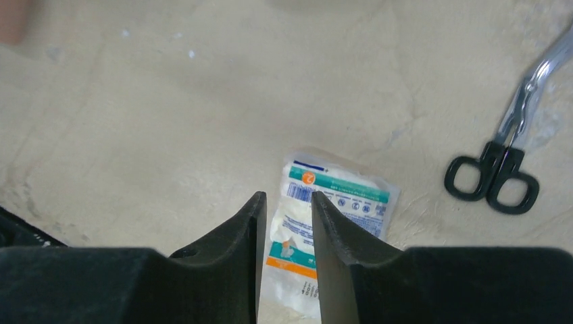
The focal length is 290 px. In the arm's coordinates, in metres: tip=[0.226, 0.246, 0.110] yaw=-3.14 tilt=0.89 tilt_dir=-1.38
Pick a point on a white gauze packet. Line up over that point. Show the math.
White gauze packet: at (363, 196)
Where the gripper would land: (317, 182)
Offset right in the picture ~ 0.038 m
Offset up in the picture ~ -0.010 m
Picture right, in the arm's axes = (cos(yaw), sin(yaw)) = (cos(-3.14), sin(-3.14)) = (-1.000, -0.002)
Picture up, in the arm's axes = (-sin(yaw), cos(yaw)) = (0.002, -1.000)
Move = offset right * picture right + offset up * picture up = 0.038 * (-1.000, -0.002) + (-0.010) * (0.002, -1.000) = (-0.038, 0.010) m
New position = tip + move = (0.226, 0.246) + (-0.038, 0.010) = (0.188, 0.256) m
Length of the move = sqrt((-0.038)**2 + 0.010**2) = 0.039 m
Lined up before the move (within 0.02 m)? 0.039 >= 0.02, so no
